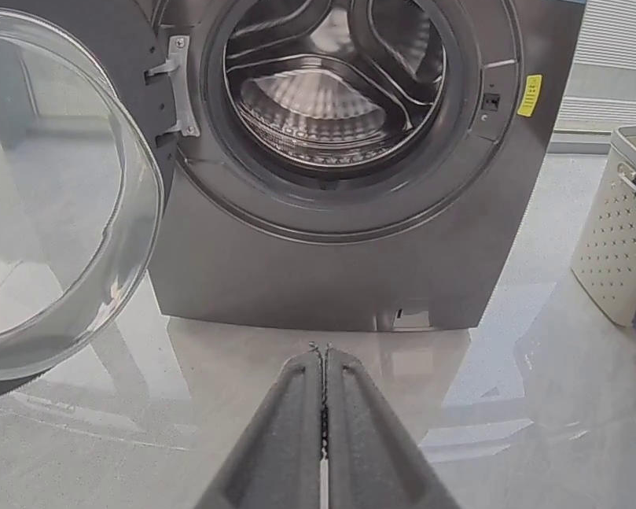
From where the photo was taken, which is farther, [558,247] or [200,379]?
[558,247]

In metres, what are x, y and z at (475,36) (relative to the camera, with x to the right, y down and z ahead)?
(0.183, -0.238, 0.399)

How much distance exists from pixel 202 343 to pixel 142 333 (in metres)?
0.116

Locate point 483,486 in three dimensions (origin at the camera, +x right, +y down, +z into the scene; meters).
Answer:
(0.240, 0.357, 0.573)

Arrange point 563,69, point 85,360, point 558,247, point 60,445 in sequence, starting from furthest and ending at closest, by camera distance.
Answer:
point 558,247
point 85,360
point 60,445
point 563,69

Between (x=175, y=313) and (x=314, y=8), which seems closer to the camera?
(x=314, y=8)

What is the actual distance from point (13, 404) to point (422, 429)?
672mm

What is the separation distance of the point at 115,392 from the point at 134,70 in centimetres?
53.9

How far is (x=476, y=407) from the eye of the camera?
2.194ft

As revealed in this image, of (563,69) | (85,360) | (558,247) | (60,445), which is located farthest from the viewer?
(558,247)

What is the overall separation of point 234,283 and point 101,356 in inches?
11.50

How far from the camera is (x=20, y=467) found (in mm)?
537

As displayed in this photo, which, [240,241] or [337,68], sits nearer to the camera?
[240,241]

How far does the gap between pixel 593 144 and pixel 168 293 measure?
145.5 centimetres

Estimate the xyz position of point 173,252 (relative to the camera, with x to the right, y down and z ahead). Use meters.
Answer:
(-0.229, 0.002, 0.639)

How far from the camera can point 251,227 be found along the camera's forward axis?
59.2 centimetres

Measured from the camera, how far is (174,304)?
731mm

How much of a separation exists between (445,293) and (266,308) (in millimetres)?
303

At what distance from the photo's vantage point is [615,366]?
2.299ft

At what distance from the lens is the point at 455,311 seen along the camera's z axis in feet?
2.363

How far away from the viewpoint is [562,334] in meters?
0.766

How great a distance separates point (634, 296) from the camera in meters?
0.692

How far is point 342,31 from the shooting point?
0.649 m
